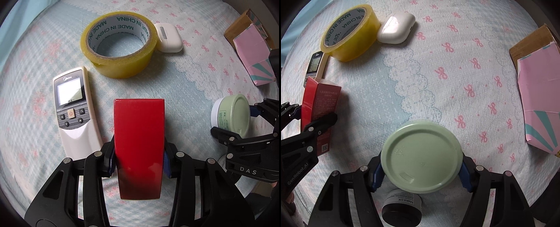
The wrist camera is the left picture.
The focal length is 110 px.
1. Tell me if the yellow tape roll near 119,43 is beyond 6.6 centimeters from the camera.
Yep
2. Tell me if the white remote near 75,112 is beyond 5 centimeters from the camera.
Yep
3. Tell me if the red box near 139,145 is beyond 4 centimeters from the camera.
Yep
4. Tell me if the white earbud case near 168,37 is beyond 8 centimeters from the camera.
Yep
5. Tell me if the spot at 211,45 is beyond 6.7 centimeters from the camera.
Yep
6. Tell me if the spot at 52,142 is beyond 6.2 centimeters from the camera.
Yep
